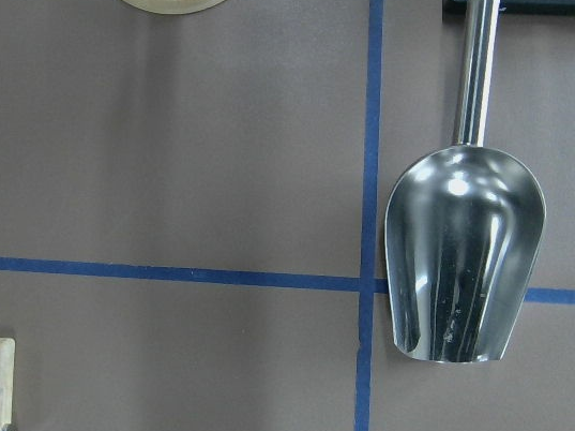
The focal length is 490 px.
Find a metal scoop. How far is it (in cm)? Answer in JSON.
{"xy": [464, 218], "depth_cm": 31.6}
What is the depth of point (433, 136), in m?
0.36
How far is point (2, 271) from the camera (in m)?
0.38
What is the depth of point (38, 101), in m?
0.39
